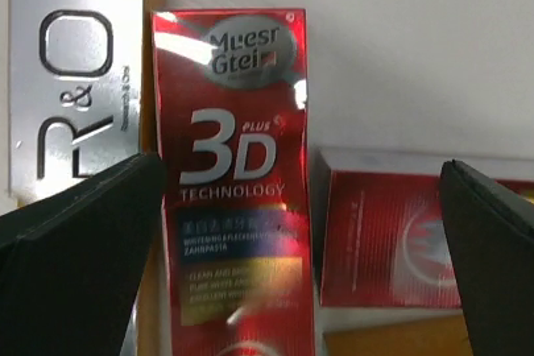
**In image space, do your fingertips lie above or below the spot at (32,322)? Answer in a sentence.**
The fingertips appear above the spot at (32,322) in the image.

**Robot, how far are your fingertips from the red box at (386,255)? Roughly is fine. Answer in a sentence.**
Measured from the fingertips, the red box at (386,255) is 3 inches away.

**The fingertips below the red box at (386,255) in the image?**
No.

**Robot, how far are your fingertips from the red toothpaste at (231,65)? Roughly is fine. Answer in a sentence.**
Measured from the fingertips, the red toothpaste at (231,65) is 2 inches away.

